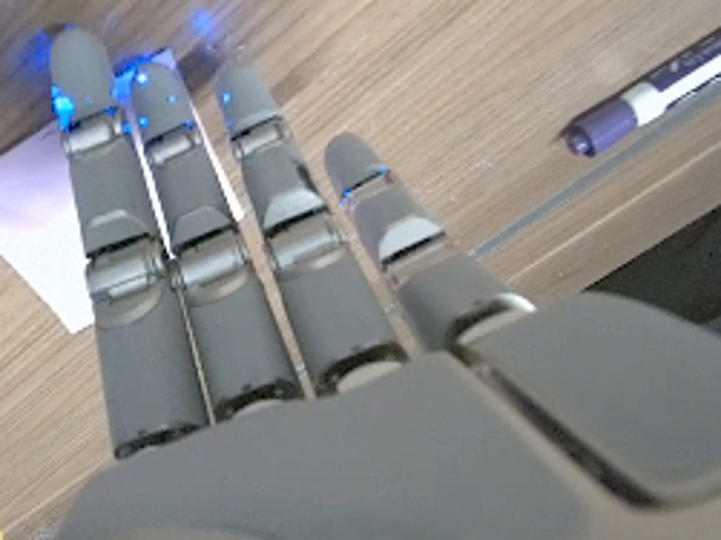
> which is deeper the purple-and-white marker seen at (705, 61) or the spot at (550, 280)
spot at (550, 280)
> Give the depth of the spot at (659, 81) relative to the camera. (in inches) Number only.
13.5
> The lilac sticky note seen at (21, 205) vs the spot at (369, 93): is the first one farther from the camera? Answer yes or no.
no
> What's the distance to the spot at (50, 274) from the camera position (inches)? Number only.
8.1
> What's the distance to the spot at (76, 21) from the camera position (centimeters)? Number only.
14.3
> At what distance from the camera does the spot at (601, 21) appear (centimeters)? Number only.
28.8
